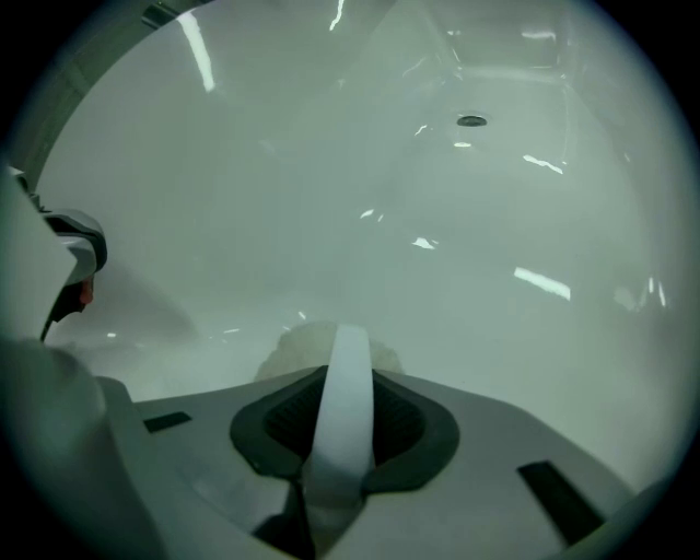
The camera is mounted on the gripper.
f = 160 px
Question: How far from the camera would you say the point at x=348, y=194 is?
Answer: 0.227 m

